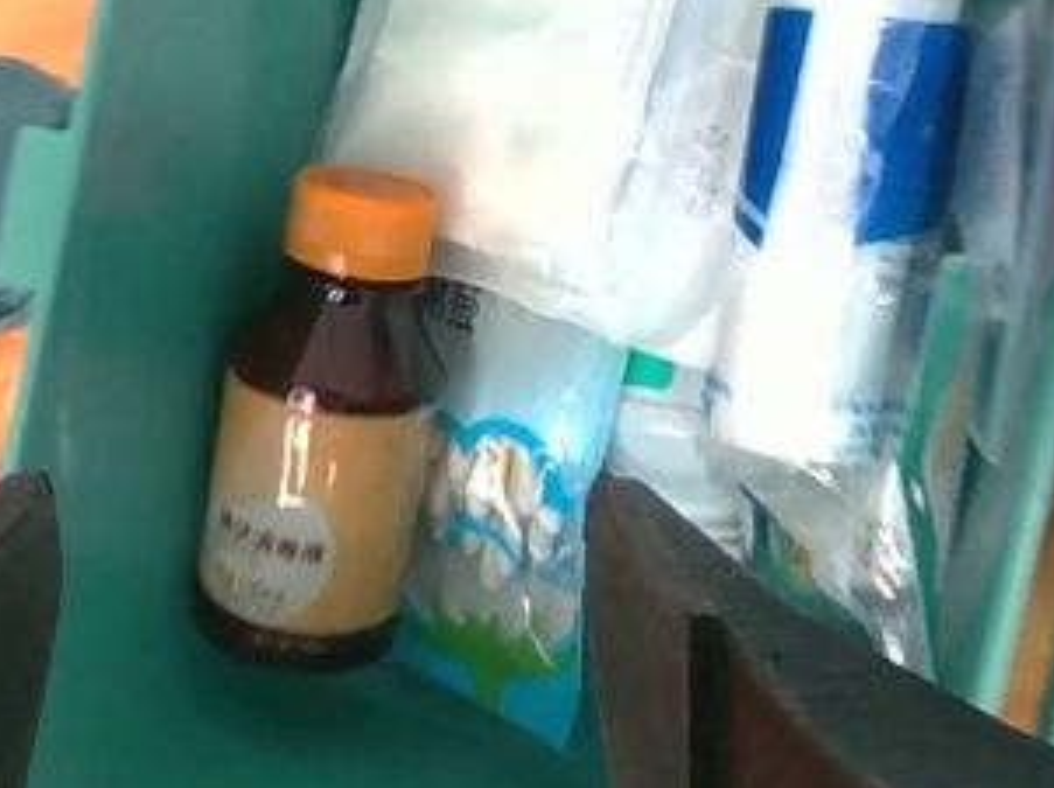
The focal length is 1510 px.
Which side should I shove the brown bottle at x=313, y=485 from, right or left, so it slides out of the frame across the more distant side edge?
Answer:
left
The brown bottle at x=313, y=485 never gets reached by a sideways scan starting at the image centre if the scan goes which way, left or right?
Answer:
right
